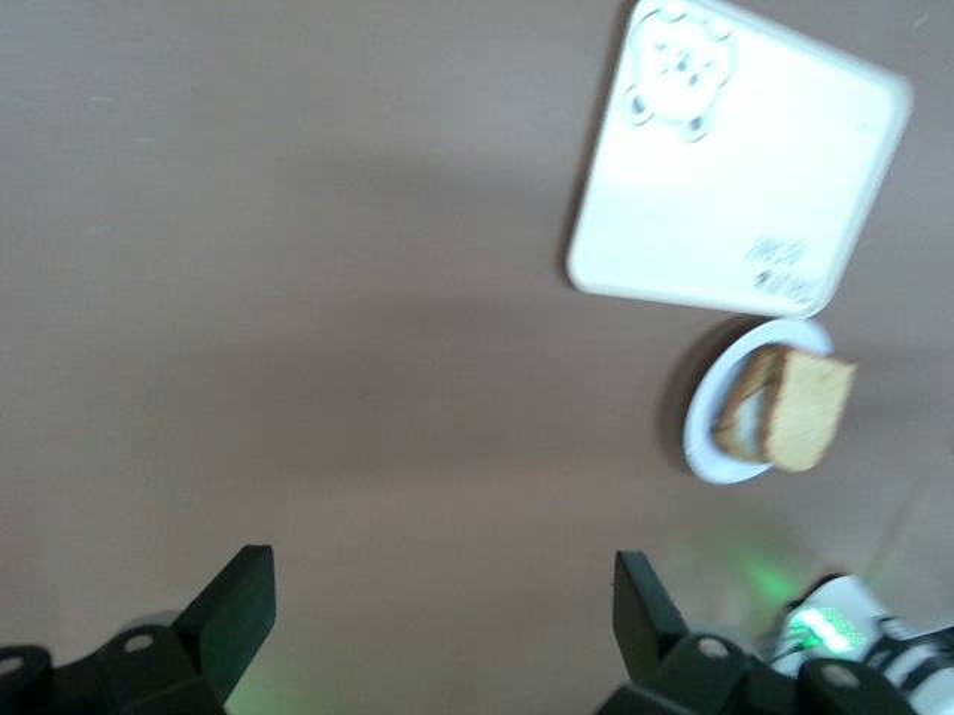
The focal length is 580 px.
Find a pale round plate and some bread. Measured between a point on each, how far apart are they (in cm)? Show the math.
Pale round plate: pixel (710, 462), depth ≈ 71.2 cm
Bread: pixel (780, 417), depth ≈ 65.8 cm
Gap in the image plane ≈ 8.5 cm
Depth gap = 71.2 - 65.8 = 5.4 cm
Distance = √(gap in the image plane² + depth gap²) = √(8.5² + 5.4²) = 10.1 cm
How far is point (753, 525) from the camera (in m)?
0.847
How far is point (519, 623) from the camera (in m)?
0.729
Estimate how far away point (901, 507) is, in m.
1.006
